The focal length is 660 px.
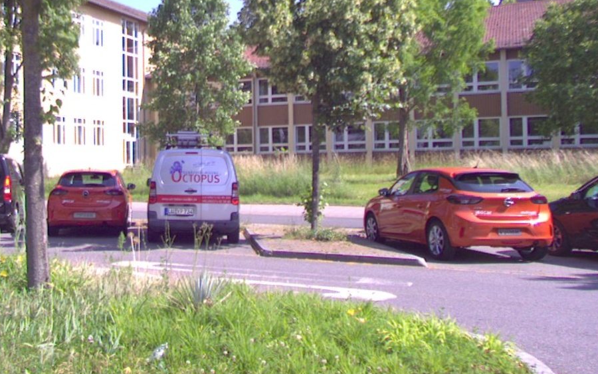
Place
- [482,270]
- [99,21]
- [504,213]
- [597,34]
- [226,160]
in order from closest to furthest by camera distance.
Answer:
[482,270], [504,213], [226,160], [597,34], [99,21]

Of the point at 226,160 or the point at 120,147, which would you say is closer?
the point at 226,160

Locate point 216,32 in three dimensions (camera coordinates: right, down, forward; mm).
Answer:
(-4598, -8366, 36671)

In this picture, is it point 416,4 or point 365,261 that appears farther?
point 416,4

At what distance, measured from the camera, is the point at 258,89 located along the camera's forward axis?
50.2 metres

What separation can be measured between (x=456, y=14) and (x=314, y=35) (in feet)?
58.8

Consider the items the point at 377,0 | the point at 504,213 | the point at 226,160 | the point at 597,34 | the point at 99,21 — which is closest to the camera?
the point at 504,213

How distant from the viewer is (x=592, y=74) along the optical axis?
29.8m

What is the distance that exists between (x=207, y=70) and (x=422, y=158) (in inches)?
692

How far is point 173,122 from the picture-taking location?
1504 inches

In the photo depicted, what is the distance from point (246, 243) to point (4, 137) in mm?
25073

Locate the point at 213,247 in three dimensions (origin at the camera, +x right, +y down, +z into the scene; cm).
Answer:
(-157, 108, 1216)

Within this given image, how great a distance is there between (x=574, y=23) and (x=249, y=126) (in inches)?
1002

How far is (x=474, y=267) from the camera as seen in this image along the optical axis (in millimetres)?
9994

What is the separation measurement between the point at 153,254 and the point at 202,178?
71.1 inches

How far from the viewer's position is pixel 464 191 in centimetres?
1060

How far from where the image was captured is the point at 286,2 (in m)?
11.3

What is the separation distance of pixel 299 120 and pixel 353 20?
3800 cm

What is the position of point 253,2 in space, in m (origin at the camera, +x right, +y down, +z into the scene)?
(-0.79, -3.09, 11.35)

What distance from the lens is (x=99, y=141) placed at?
46.5m

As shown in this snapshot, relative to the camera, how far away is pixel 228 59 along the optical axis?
1433 inches

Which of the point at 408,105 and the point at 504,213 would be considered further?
the point at 408,105

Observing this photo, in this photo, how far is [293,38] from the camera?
11.1 metres
